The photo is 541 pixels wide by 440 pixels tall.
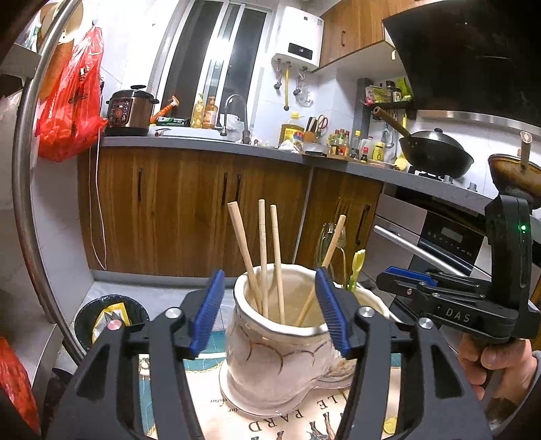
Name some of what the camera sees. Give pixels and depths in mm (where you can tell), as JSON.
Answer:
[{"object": "printed mat", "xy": [270, 426]}, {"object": "cream ceramic holder", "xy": [274, 342], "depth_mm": 117}]

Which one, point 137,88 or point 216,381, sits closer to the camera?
point 216,381

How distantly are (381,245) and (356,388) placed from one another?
0.67 metres

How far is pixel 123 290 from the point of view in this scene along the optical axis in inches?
35.73

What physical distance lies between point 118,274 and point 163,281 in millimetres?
278

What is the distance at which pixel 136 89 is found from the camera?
31.52 inches

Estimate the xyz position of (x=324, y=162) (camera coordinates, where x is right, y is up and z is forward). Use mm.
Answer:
(261, 270, 903)

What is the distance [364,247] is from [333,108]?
109.0 cm

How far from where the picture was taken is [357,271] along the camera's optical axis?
21.3cm

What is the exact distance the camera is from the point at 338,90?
4.110 ft

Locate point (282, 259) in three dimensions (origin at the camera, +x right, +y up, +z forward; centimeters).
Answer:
(8.3, -21.8, 119.6)

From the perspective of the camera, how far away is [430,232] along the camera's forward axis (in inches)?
17.36

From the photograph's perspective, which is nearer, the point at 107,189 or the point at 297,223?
the point at 107,189

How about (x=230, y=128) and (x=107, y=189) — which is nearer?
(x=107, y=189)

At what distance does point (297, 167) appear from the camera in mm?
1032

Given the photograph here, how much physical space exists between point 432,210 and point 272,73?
147.3cm

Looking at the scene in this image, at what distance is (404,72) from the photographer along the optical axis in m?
0.82

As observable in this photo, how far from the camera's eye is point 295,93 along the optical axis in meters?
1.40
